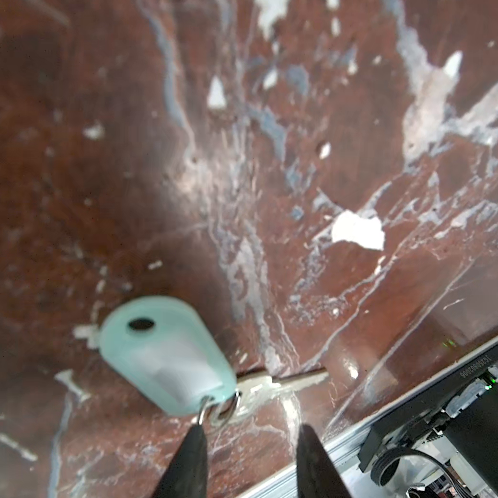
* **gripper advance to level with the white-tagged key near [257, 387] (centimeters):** 2.0
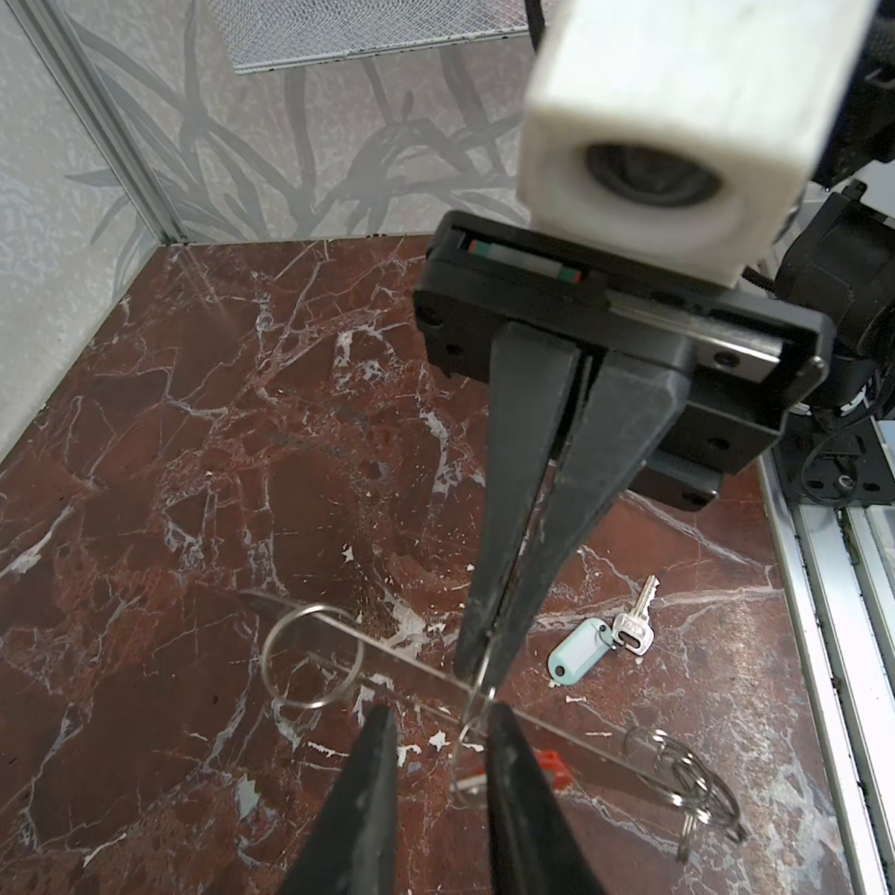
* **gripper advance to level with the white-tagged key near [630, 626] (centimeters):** 18.7
